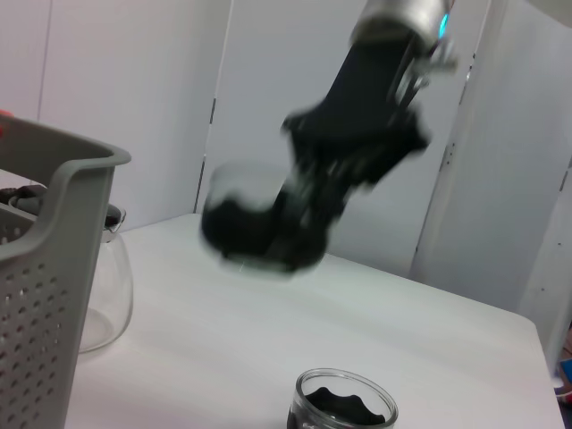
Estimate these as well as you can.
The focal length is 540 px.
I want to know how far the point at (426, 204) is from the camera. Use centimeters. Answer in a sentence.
The point at (426, 204) sits 90.7 centimeters from the camera.
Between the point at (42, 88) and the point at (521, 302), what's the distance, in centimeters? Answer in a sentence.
The actual distance between the point at (42, 88) and the point at (521, 302) is close to 79.6 centimeters.
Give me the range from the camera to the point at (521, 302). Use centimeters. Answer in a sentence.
The camera sees the point at (521, 302) at a depth of 92.9 centimeters.
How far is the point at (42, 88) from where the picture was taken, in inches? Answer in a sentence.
The range from the camera to the point at (42, 88) is 23.2 inches.
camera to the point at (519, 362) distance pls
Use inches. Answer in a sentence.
Relative to the camera, the point at (519, 362) sits at a depth of 26.2 inches.
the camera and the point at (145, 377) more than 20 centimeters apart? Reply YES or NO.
YES
